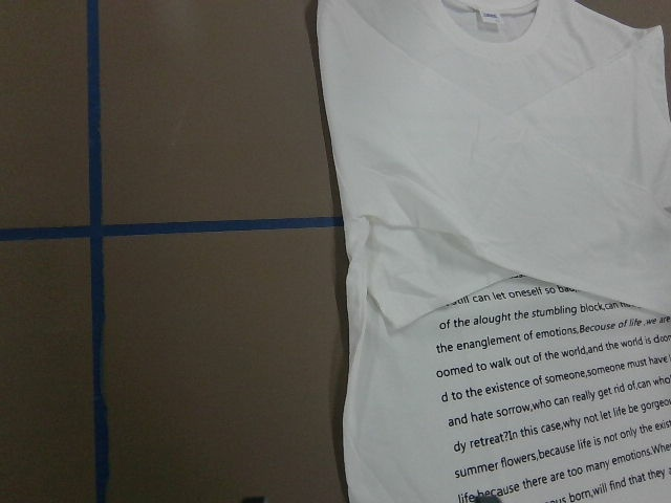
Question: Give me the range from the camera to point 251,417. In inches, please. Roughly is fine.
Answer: The estimated depth of point 251,417 from the camera is 16 inches.

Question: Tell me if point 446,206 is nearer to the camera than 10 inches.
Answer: Nope.

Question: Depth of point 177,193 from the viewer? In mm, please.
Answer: Along the camera's viewing axis, point 177,193 is 439 millimetres out.

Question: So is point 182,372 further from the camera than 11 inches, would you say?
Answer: Yep.

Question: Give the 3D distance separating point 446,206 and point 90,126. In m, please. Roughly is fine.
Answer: The distance separating point 446,206 and point 90,126 is roughly 0.35 metres.

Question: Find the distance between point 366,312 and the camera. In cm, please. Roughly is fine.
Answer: The camera sees point 366,312 at a depth of 46 centimetres.

